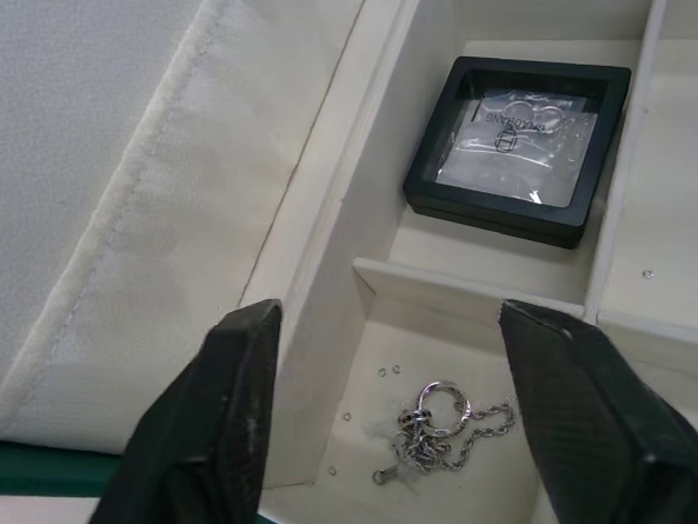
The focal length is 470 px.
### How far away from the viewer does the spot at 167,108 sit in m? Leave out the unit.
0.128

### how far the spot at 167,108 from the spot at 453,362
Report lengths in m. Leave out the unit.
0.126

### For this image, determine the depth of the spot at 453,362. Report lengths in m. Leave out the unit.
0.171

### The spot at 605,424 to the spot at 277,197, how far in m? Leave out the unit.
0.124

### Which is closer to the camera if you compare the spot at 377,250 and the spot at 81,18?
spot at 81,18

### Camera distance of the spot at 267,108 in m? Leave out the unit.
0.154

